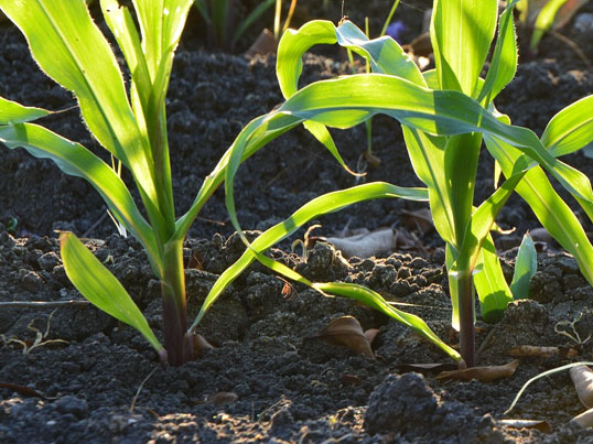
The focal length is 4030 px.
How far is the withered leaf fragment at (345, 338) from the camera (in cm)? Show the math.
Opposite edges: (318, 334), (374, 356)
Real size ≈ 4.0 cm
Size in the image = √((374 − 318)² + (356 − 334)²) = 60 px
Distance from the camera = focal length × real size / size in the image = 4030 × 4.0 / 60 = 268.7 cm
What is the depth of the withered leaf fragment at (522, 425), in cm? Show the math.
Opposite edges: (495, 420), (550, 427)
Real size ≈ 3.5 cm
Size in the image = √((550 − 495)² + (427 − 420)²) = 55 px
Distance from the camera = focal length × real size / size in the image = 4030 × 3.5 / 55 = 256.5 cm
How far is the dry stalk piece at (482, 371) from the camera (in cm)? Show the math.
Opposite edges: (436, 379), (517, 367)
Real size ≈ 5.4 cm
Size in the image = √((517 − 436)² + (379 − 367)²) = 82 px
Distance from the camera = focal length × real size / size in the image = 4030 × 5.4 / 82 = 265.4 cm
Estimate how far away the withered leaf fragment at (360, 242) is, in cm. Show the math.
Opposite edges: (325, 241), (395, 230)
Real size ≈ 5.0 cm
Size in the image = √((395 − 325)² + (241 − 230)²) = 71 px
Distance from the camera = focal length × real size / size in the image = 4030 × 5.0 / 71 = 283.8 cm
